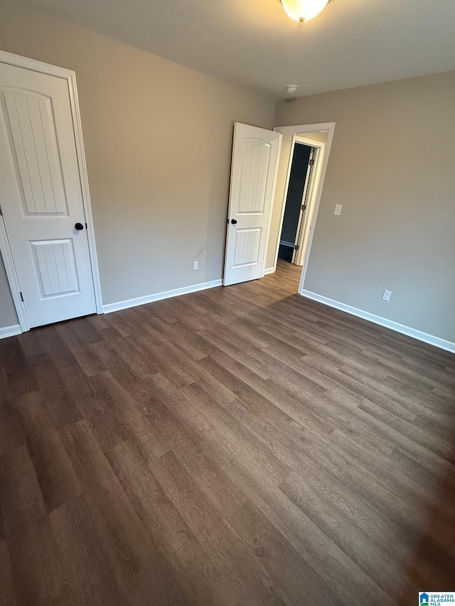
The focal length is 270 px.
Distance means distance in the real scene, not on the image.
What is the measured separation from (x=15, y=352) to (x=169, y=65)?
3028 mm

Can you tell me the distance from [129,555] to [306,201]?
534cm

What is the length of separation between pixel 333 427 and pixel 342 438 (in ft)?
0.30

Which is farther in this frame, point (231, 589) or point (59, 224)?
point (59, 224)

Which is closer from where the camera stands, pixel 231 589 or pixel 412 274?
pixel 231 589

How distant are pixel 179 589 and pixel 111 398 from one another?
116 centimetres

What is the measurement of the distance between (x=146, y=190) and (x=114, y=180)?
0.35 metres

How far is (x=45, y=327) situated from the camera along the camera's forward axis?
2.71m

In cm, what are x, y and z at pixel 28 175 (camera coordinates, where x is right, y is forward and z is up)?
(-163, 224, 104)

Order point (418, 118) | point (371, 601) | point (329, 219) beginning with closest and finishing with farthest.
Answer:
point (371, 601), point (418, 118), point (329, 219)

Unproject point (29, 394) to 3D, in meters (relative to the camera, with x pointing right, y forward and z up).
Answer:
(-1.39, 1.92, -0.64)

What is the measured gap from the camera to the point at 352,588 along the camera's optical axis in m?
1.10

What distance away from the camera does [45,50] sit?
6.79 feet

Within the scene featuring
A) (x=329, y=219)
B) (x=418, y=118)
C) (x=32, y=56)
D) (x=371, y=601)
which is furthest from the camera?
(x=329, y=219)

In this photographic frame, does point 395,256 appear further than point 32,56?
Yes

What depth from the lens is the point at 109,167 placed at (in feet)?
8.59

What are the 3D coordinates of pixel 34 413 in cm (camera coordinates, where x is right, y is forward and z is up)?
(-125, 178, -72)

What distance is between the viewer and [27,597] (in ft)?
3.31

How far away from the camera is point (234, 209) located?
369cm

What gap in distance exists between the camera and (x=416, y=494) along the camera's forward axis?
4.85 ft

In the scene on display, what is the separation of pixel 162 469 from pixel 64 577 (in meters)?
0.54

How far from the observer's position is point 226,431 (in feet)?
5.75

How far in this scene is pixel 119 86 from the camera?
2453 millimetres
